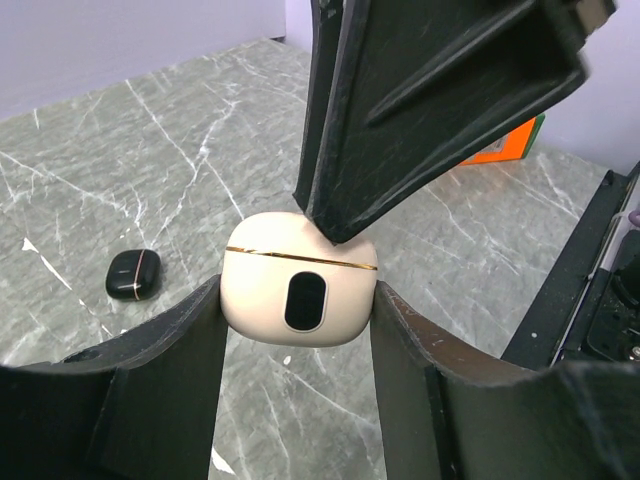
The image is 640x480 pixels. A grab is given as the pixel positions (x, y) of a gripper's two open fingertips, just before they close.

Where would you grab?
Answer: [[101, 280], [170, 278]]

